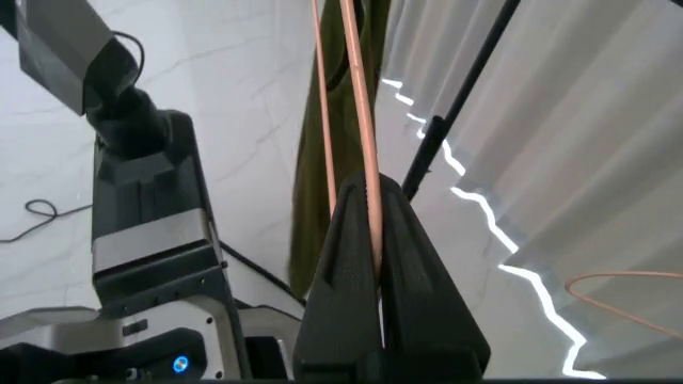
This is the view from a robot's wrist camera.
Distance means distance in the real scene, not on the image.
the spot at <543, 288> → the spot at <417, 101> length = 1.1 m
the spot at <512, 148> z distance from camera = 1.4 m
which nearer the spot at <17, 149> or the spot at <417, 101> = the spot at <17, 149>
